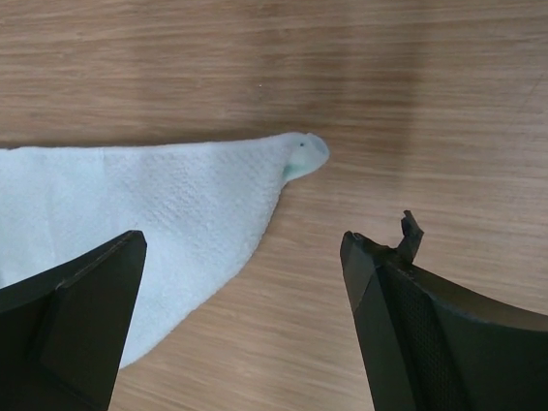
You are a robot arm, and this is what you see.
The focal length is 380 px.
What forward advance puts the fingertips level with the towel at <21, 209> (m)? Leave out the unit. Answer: 0.105
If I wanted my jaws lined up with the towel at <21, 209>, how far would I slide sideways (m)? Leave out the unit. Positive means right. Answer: -0.184
